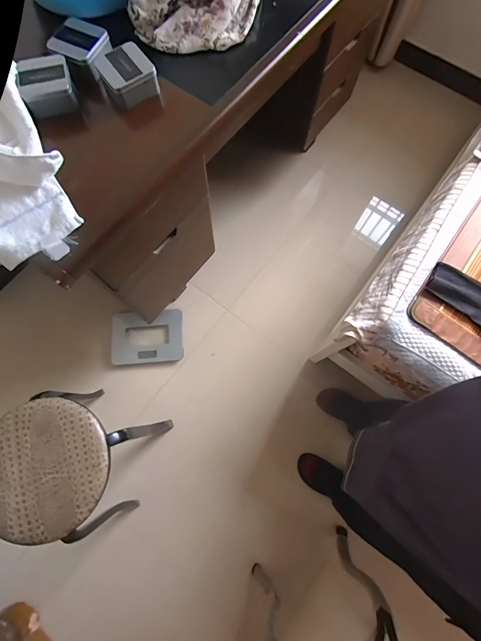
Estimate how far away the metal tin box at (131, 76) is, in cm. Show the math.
Edges: (115, 47), (142, 102)
True size ≈ 11.3 cm
Size in the image = √((142 − 115)² + (102 − 47)²) = 61 px
Focal length ≈ 320 px
Distance from the camera = focal length × true size / size in the image = 320 × 11.3 / 61 = 59.3 cm
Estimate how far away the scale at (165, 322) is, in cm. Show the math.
Edges: (111, 337), (182, 337)
True size ≈ 27.7 cm
Size in the image = 182 − 111 = 71 px
Distance from the camera = focal length × true size / size in the image = 320 × 27.7 / 71 = 124.8 cm
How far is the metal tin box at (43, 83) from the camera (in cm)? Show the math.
Edges: (39, 57), (52, 116)
True size ≈ 11.2 cm
Size in the image = √((52 − 39)² + (116 − 57)²) = 60 px
Distance from the camera = focal length × true size / size in the image = 320 × 11.2 / 60 = 59.7 cm
